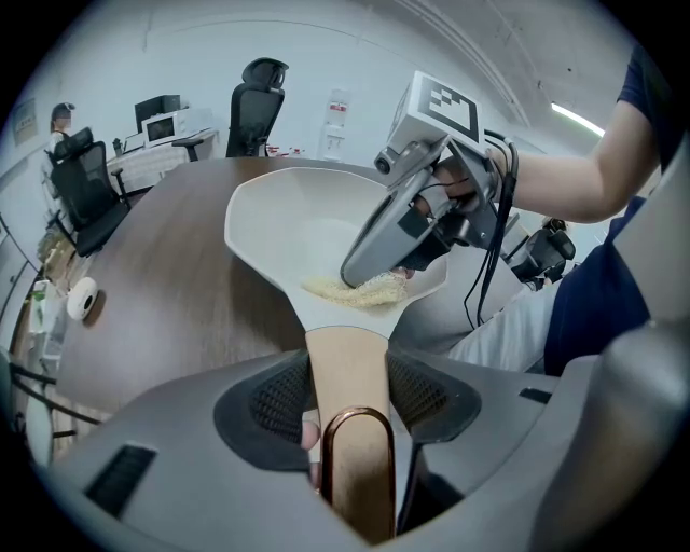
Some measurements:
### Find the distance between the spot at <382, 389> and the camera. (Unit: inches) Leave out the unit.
3.1

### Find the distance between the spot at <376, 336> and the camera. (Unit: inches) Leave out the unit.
3.8

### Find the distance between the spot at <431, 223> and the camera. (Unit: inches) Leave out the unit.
4.6

